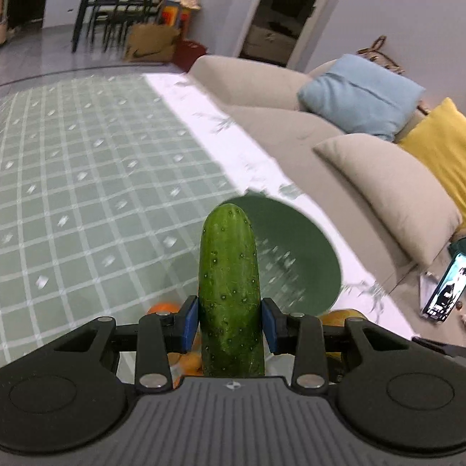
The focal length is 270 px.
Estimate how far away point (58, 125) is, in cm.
47.9
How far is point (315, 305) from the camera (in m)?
0.339
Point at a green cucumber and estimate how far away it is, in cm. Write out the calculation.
Pixel: (230, 298)
Endpoints: (198, 292), (259, 288)
Apparent span = √((259 − 198)² + (292 − 288)²) = 61 px
Physical span ≈ 3.5 cm
Depth = focal length × physical span / apparent span = 270 × 3.5 / 61 = 15.5 cm
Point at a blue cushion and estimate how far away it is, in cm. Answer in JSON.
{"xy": [359, 96], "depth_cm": 87.2}
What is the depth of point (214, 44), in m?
1.971
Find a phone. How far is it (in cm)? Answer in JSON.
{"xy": [453, 282], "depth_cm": 41.2}
